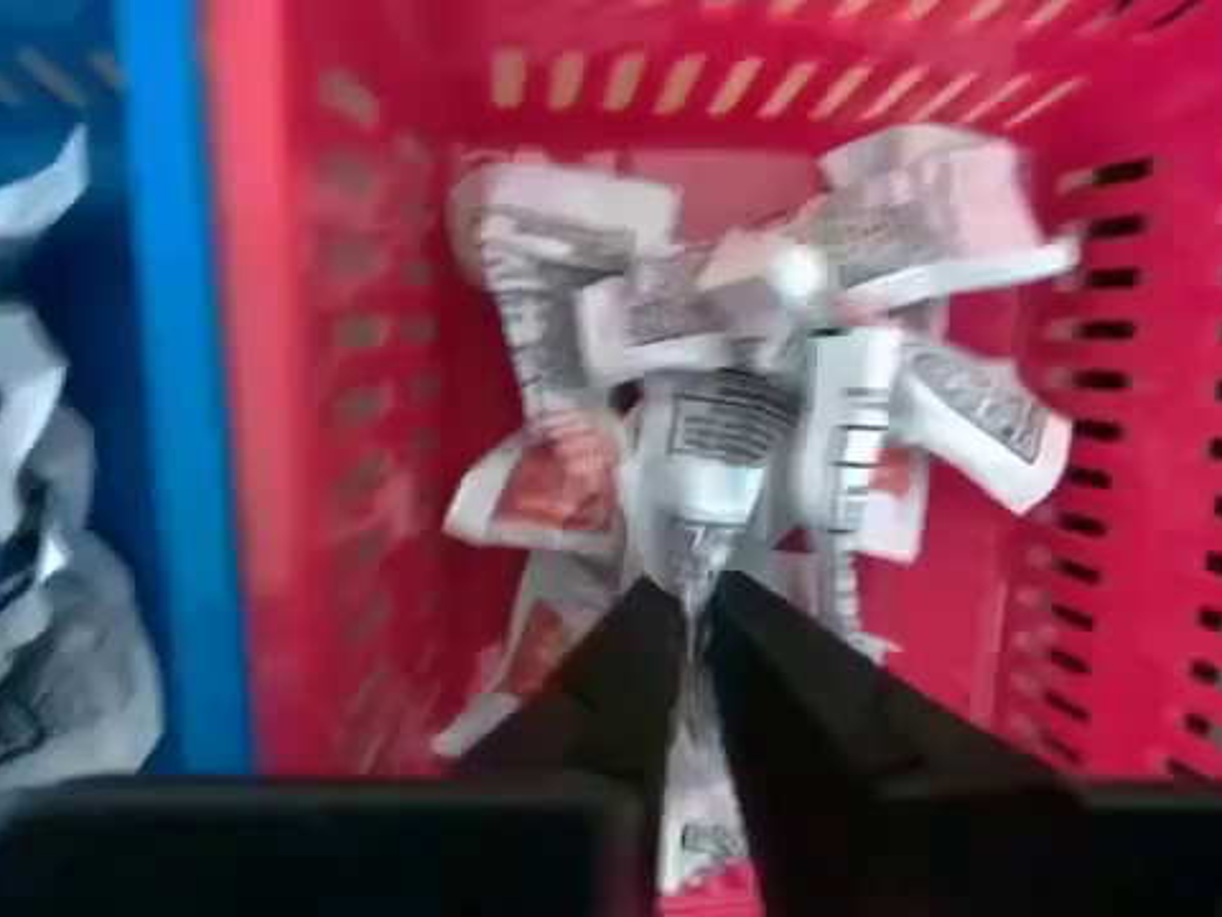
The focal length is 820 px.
If you guide a person facing the camera toward the white packet at (978, 421) by clock directions, with 12 straight ahead, is it closer to 9 o'clock or 3 o'clock? Answer: 9 o'clock
For someone facing the lens head-on, which arm, left or right, would have to reach across their body to touch the white packet at (978, 421)? Answer: right
